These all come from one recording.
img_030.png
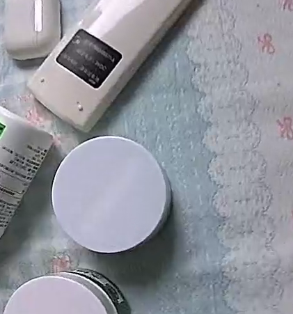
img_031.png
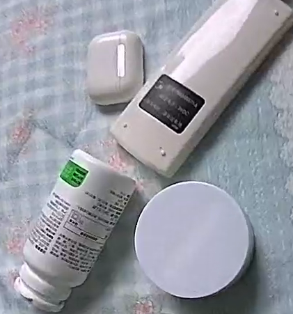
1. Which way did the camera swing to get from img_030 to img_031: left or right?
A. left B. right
A.
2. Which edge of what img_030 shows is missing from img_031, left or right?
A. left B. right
B.
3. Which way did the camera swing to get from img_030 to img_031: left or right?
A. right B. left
B.
